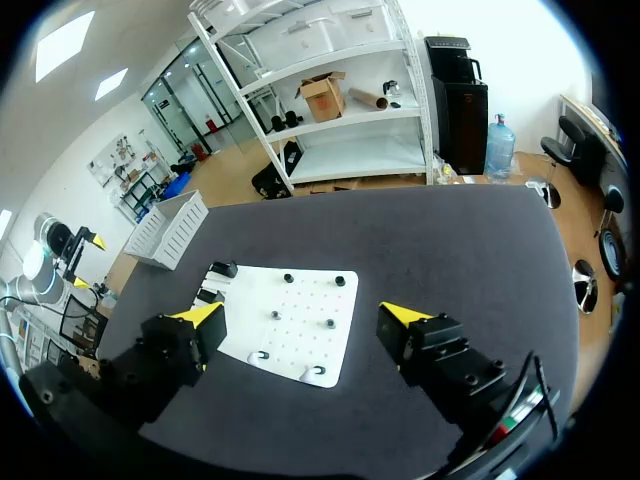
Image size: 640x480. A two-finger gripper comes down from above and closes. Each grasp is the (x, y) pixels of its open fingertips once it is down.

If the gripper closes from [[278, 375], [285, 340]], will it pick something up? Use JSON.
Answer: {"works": false, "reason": "misses"}

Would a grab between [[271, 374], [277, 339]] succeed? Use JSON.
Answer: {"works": false, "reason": "slips"}

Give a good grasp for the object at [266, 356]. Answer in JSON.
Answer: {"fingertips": [[260, 372], [267, 338]]}

